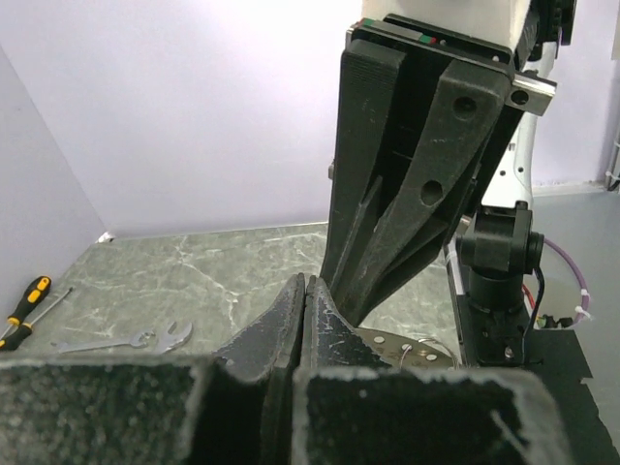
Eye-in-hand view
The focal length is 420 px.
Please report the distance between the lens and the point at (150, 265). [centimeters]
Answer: Approximately 77.3 centimeters.
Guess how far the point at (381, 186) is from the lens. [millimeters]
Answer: Approximately 167 millimeters.
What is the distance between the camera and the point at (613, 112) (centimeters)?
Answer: Approximately 64.1 centimeters.
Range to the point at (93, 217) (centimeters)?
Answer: Approximately 90.6 centimeters.
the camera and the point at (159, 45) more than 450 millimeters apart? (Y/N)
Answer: Y.
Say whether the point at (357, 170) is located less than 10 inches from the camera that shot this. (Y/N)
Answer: Y.
